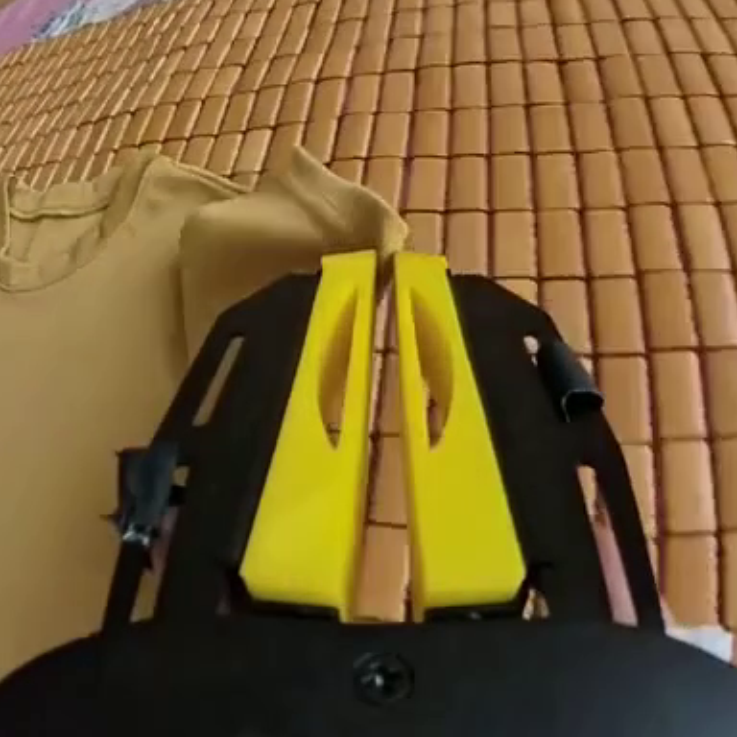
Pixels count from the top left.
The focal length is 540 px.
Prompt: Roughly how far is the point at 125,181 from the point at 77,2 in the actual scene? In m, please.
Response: Looks like 0.497 m.

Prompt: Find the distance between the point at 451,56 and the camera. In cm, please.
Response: It's roughly 33.5 cm from the lens.

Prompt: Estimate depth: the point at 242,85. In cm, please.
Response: Somewhere near 38.2 cm.

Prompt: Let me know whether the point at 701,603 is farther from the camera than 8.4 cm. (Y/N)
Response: Y

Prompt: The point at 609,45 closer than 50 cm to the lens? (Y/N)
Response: Y

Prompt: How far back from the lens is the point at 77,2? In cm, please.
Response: Roughly 58.6 cm from the viewpoint.

